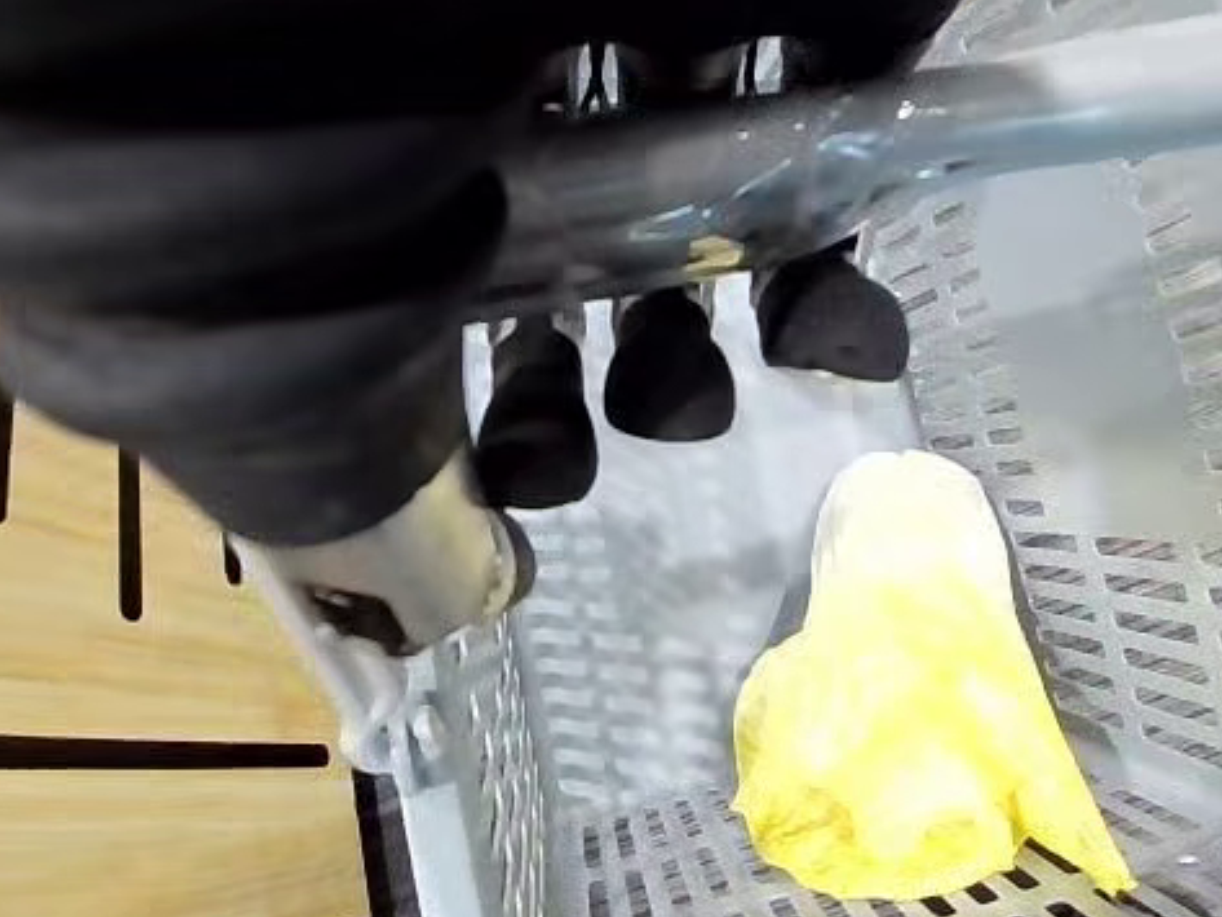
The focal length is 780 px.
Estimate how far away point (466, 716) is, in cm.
17.3
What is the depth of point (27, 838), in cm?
31.5
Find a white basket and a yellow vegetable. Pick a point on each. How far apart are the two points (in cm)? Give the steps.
White basket: pixel (1140, 360), depth ≈ 23.7 cm
Yellow vegetable: pixel (933, 670), depth ≈ 25.2 cm
Gap in the image plane ≈ 11.3 cm
Depth gap = 25.2 - 23.7 = 1.5 cm
Distance = √(gap in the image plane² + depth gap²) = √(11.3² + 1.5²) = 11.4 cm
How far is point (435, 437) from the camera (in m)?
0.072
